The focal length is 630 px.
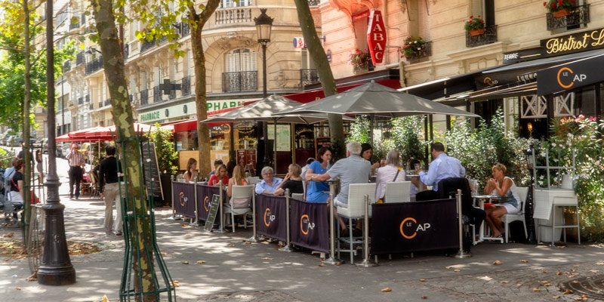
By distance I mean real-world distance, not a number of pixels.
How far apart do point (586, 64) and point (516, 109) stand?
8.66 meters

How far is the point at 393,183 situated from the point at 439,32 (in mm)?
11729

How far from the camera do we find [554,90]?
9.20 m

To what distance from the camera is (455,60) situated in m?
18.7

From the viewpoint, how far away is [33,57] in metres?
16.7

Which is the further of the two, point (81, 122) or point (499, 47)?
point (81, 122)

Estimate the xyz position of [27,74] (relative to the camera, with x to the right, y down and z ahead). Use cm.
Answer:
(-482, -135, 1107)

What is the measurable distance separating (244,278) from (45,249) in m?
2.38

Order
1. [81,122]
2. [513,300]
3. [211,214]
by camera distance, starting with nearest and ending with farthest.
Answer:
1. [513,300]
2. [211,214]
3. [81,122]

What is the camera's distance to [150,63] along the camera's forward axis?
128 feet

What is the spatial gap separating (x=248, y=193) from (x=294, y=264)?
369 cm

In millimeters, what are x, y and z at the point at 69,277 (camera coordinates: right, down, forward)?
(-2745, 1491, 7434)

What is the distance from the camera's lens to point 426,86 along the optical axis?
13297mm

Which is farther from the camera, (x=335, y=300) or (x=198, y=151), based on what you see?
(x=198, y=151)

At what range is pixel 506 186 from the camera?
9.98 meters

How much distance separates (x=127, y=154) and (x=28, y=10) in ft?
24.1

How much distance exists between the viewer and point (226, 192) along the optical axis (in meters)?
12.4

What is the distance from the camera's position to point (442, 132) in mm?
18188

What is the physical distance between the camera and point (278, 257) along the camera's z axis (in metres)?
9.27

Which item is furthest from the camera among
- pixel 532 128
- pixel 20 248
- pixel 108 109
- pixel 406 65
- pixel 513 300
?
pixel 108 109

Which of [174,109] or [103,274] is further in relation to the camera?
[174,109]

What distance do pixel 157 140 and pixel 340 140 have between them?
714 centimetres

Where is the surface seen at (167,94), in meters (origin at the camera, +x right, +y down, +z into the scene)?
(-7.64, -3.21, 35.94)
